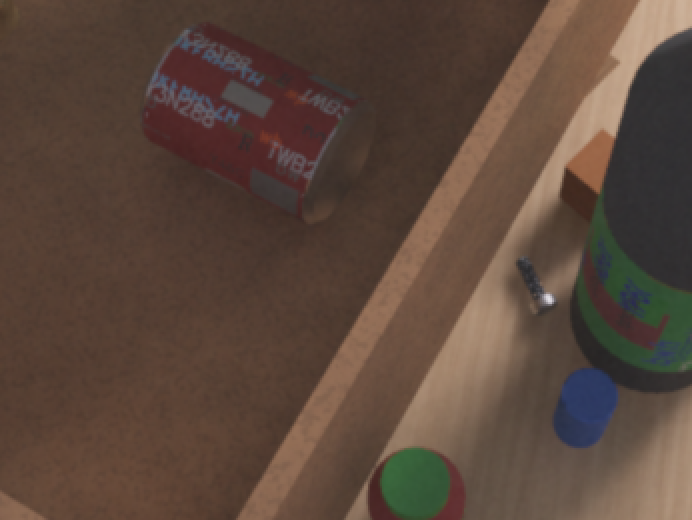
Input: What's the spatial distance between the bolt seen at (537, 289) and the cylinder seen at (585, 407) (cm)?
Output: It's about 9.0 cm.
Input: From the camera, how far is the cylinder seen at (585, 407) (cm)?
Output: Estimated at 64.5 cm.
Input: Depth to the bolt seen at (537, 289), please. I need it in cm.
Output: It's 71.4 cm away.
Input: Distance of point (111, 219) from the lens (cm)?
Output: About 75.2 cm from the camera.
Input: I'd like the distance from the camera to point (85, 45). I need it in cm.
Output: 79.4 cm from the camera.
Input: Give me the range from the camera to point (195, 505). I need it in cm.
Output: 69.2 cm from the camera.
